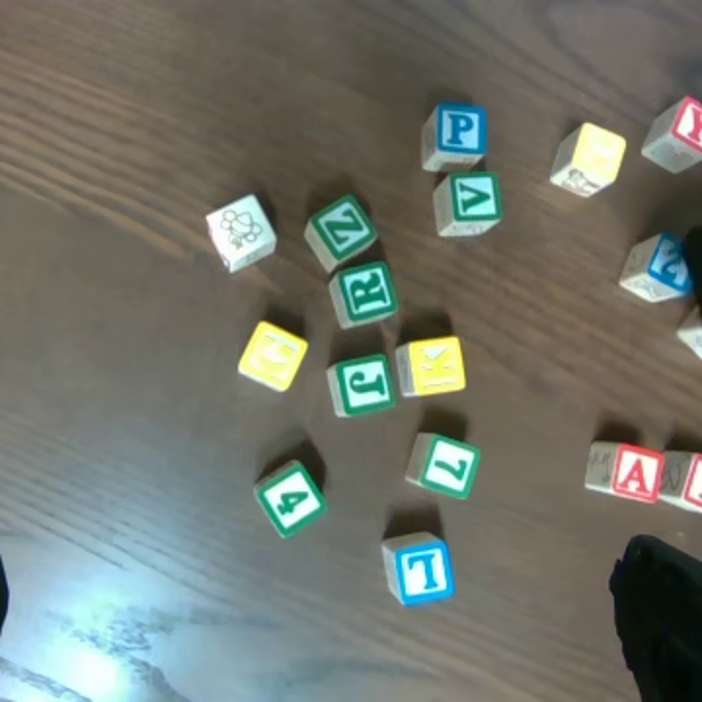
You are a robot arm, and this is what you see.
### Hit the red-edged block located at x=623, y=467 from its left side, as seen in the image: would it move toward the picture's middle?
No.

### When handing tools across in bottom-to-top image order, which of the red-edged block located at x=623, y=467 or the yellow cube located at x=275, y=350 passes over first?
The red-edged block.

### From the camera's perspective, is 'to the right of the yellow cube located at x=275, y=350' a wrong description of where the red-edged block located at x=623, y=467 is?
No.

